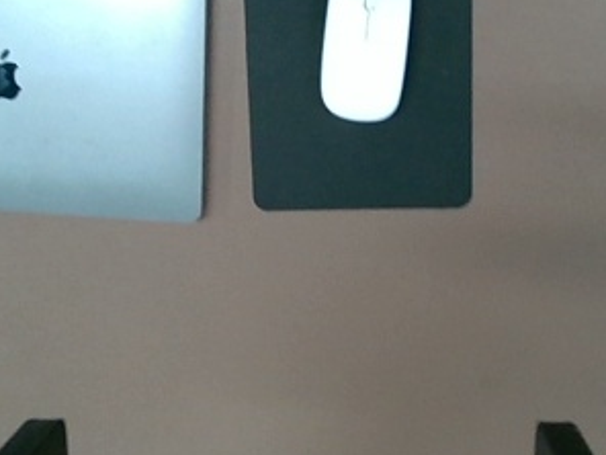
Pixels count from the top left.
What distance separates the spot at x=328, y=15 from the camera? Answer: Approximately 55.2 centimeters
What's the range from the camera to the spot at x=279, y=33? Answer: Approximately 57.1 centimeters
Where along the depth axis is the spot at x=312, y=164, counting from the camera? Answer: Approximately 59.6 centimeters
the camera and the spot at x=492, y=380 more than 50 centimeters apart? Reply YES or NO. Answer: YES
